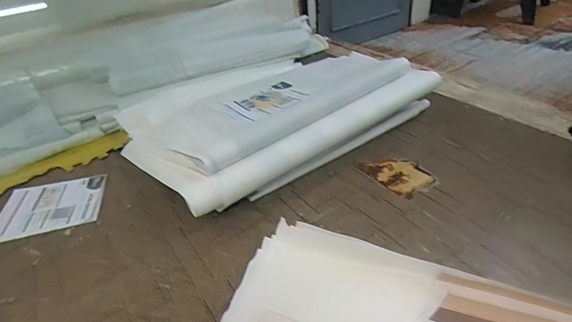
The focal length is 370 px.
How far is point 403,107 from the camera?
3.940ft

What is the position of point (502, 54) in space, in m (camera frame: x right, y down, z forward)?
(1.235, -0.605, 2.115)

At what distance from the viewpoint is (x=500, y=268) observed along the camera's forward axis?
0.77 m

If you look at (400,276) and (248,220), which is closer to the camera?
(400,276)

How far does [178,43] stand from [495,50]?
5.956 ft

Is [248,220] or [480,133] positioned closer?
[248,220]

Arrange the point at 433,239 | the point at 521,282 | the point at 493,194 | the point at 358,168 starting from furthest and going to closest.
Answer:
the point at 358,168, the point at 493,194, the point at 433,239, the point at 521,282

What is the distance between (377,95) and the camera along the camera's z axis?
3.752ft

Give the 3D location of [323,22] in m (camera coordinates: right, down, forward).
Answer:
(0.213, -0.796, 2.128)

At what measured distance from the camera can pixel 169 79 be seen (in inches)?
53.99

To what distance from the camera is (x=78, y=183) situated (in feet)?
3.84

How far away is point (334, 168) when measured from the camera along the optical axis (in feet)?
3.55

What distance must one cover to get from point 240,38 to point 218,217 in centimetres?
86.7

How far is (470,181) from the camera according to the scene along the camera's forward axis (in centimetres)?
100.4

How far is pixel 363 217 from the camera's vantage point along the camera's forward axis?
92.1 cm

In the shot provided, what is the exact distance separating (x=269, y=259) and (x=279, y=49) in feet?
3.45

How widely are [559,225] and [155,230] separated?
3.184 feet

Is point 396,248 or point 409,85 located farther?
point 409,85

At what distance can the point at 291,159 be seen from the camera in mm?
990

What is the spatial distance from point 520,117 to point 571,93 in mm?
632

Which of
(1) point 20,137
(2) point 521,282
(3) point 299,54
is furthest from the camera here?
(3) point 299,54

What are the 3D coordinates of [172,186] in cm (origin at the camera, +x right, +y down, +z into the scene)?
(-30.7, 6.8, 100.2)

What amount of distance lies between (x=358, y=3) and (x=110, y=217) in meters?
1.80
